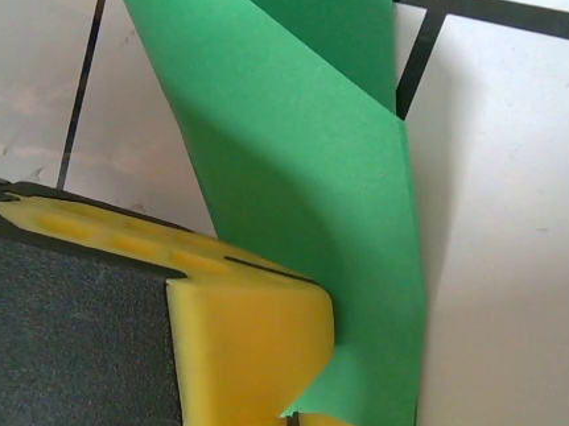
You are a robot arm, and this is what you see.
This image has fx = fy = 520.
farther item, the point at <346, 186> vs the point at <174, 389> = the point at <346, 186>
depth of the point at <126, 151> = 14.7 centimeters
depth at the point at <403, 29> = 10.2 centimeters
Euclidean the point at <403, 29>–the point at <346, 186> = 3.1 centimeters
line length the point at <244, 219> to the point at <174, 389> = 5.1 centimeters
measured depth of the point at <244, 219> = 12.0 centimeters
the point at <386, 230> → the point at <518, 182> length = 2.5 centimeters
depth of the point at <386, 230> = 10.0 centimeters
